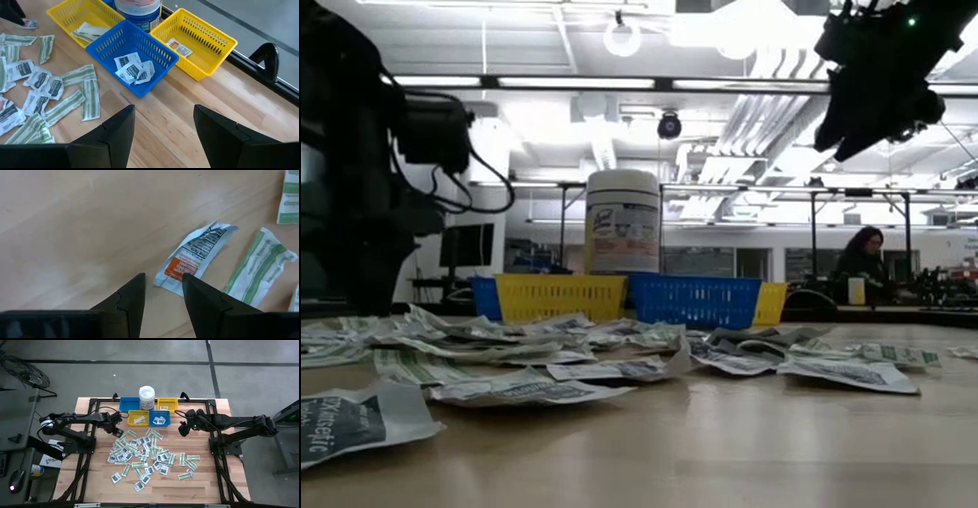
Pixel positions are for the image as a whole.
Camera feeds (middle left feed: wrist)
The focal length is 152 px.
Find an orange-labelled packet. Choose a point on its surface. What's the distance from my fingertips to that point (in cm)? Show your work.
Where the fingertips would meet: pixel (164, 281), depth ≈ 11.0 cm
Orange-labelled packet: pixel (191, 258), depth ≈ 11.1 cm
Forward = object depth - fingertip depth = 11.1 - 11.0 = 0.1 cm
Right of the fingertips ≈ 2.0 cm
Down from the fingertips ≈ -1.7 cm
Straight-line distance = sqrt(forward^2 + right^2 + down^2) = sqrt(0.1^2 + 2.0^2 + (-1.7)^2) = 2.6 cm
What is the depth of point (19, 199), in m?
0.09
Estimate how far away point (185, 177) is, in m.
0.10
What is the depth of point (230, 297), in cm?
6.9
